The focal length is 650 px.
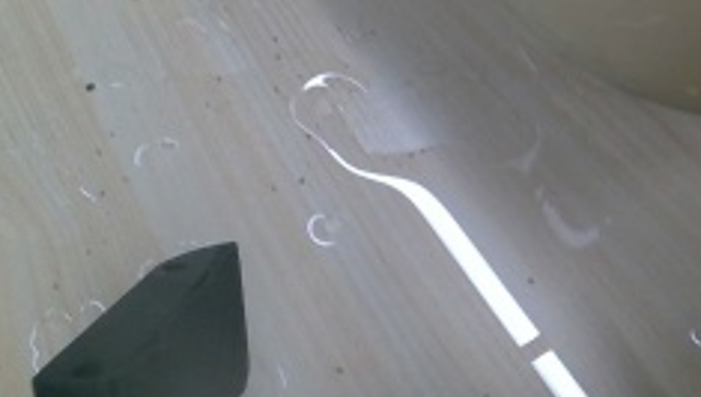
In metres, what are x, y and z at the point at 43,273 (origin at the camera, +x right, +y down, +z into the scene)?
(-0.065, 0.016, 0.148)

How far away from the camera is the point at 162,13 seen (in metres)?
0.181

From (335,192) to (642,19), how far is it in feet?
0.255

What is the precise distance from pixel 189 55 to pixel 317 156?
4.7 centimetres

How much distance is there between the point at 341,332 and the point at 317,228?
0.97 inches

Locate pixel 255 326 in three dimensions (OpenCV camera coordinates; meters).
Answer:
(-0.019, 0.027, 0.135)

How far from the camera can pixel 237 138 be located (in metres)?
0.159

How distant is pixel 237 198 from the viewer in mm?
151

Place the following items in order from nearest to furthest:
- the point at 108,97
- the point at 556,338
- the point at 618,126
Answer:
the point at 556,338
the point at 618,126
the point at 108,97

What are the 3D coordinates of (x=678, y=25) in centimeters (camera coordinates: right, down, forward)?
(7.0, -3.7, 13.3)

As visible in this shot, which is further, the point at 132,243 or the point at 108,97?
the point at 108,97

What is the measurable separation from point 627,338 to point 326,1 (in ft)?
0.375

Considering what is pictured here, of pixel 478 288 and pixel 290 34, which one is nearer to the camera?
pixel 478 288

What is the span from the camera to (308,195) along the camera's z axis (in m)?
0.149

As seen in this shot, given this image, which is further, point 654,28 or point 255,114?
point 255,114

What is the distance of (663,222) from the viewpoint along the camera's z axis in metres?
0.135

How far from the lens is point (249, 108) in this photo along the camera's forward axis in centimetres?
16.3

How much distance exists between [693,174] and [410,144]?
0.214 feet

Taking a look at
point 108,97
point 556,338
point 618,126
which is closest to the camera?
point 556,338

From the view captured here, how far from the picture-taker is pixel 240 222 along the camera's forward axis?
14.7 centimetres

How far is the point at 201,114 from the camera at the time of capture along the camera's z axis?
16.4cm

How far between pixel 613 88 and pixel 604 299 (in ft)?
0.182

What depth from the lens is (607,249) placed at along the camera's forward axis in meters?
0.133
